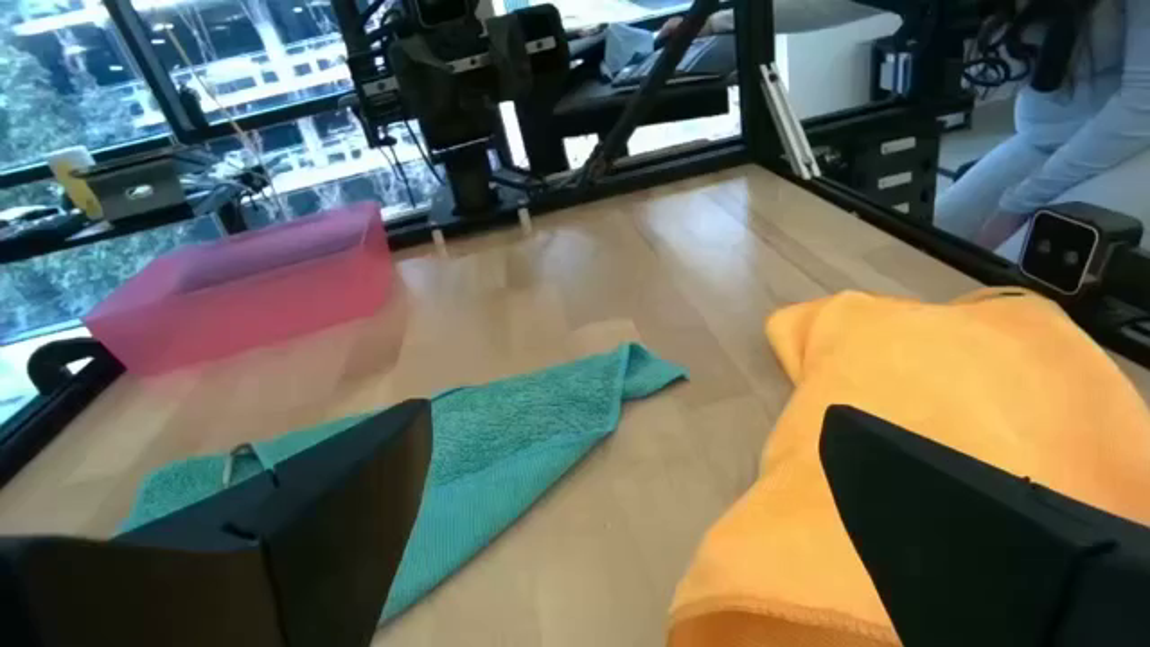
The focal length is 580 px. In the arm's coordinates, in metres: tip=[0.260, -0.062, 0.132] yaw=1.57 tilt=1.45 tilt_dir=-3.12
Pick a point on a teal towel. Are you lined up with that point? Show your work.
Teal towel: pixel (521, 425)
Where the gripper would land, going straight down: below the image
Offset right in the image ≈ -0.073 m
Offset up in the image ≈ 0.200 m
Image right, in the arm's axes = (cos(yaw), sin(yaw)) = (cos(1.57), sin(1.57)) = (0.001, 1.000)
Image up, in the arm's axes = (-sin(yaw), cos(yaw)) = (-1.000, 0.001)
Move = offset right × image right + offset up × image up = -0.073 × (0.001, 1.000) + 0.200 × (-1.000, 0.001) = (-0.200, -0.073) m
New position = tip + move = (0.260, -0.062) + (-0.200, -0.073) = (0.060, -0.135) m
Distance to move = √((-0.200)² + (-0.073)²) = 0.213 m
Lined up (within 0.02 m)? 0.213 ≥ 0.02, so no
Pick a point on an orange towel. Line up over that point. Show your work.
Orange towel: pixel (980, 371)
Where the gripper would land, going straight down: below the image
Offset right in the image ≈ 0.170 m
Offset up in the image ≈ 0.158 m
Image right, in the arm's axes = (cos(yaw), sin(yaw)) = (cos(1.57), sin(1.57)) = (0.001, 1.000)
Image up, in the arm's axes = (-sin(yaw), cos(yaw)) = (-1.000, 0.001)
Move = offset right × image right + offset up × image up = 0.170 × (0.001, 1.000) + 0.158 × (-1.000, 0.001) = (-0.158, 0.170) m
New position = tip + move = (0.260, -0.062) + (-0.158, 0.170) = (0.102, 0.108) m
Distance to move = √((-0.158)² + 0.170²) = 0.232 m
Already lined up (within 0.02 m)? 0.232 ≥ 0.02, so no
